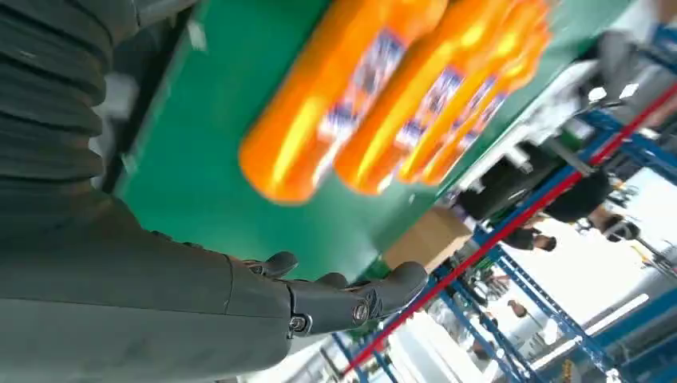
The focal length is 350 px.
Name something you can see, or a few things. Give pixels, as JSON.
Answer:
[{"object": "orange bottles", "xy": [352, 88]}]

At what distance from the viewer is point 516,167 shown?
2.926ft

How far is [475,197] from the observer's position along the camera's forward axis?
3.119 ft

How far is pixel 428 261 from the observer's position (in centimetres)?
87.3
